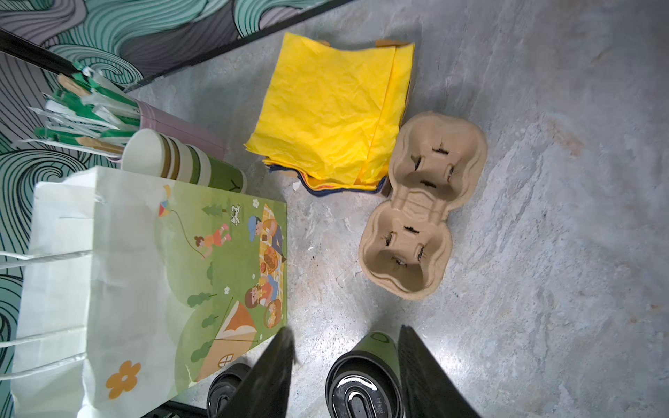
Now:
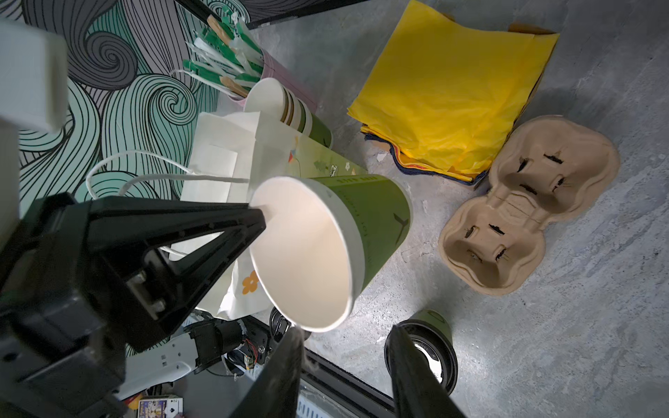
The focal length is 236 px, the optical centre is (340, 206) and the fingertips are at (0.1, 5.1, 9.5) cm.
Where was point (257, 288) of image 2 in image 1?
[138, 382]
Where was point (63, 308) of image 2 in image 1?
out of view
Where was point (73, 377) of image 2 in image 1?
out of view
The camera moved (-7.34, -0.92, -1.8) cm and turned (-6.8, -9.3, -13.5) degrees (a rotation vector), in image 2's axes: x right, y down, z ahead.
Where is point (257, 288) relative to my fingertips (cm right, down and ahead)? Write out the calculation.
In image 1: (138, 382)
Lens distortion: small
Corrected for the turn = (138, 382) rotated by (6.8, 9.3, 13.5) degrees = (181, 287)
Parallax in x = 181 - 257 = -76 px
Pixels from centre = 181 - 340 = -159 px
Depth = (focal length · move right - pixels from centre · move ahead) / parallax = (236 · (-7.34) - (-159) · (-1.8)) / (-76) = (-1732.24 - 286.2) / (-76) = -2018.44 / (-76) = 26.6 cm
Right of the camera ≈ -9.4 cm
Down from the camera ≈ 8.7 cm
Offset = (right, down, depth) - fingertips = (-9.4, 8.7, 26.6) - (0.1, 5.1, 9.5) = (-9.5, 3.6, 17.1) cm
Between the fingers? no
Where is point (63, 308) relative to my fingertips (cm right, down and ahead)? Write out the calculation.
In image 1: out of view, so can't triangulate
Depth by eye ≈ 7.6 cm
Right of the camera ≈ -9.0 cm
Down from the camera ≈ 3.1 cm
Offset = (right, down, depth) - fingertips = (-9.0, 3.1, 7.6) - (0.1, 5.1, 9.5) = (-9.1, -2.0, -1.9) cm
Between the fingers? no
